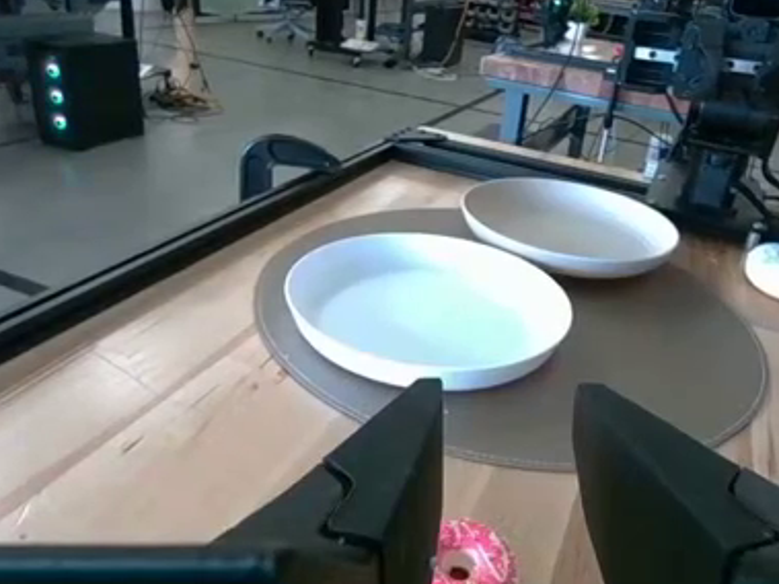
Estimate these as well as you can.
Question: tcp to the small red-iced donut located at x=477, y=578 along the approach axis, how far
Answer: 12.9cm

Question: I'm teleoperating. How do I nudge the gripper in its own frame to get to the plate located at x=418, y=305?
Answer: 4.4cm to the left / 11.8cm down / 37.2cm forward

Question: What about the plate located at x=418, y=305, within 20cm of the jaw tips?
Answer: No

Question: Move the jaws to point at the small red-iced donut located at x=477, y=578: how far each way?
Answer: 0.3cm to the left / 15.2cm down

